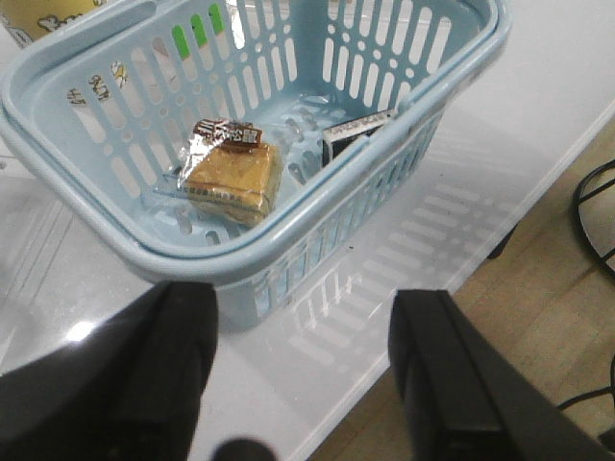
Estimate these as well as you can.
The range from the camera to the point at column 184, row 214 is 45 centimeters.
The depth at the point at column 70, row 276 is 43 centimeters.
The distance from the camera to the point at column 297, row 115 is 52 centimeters.
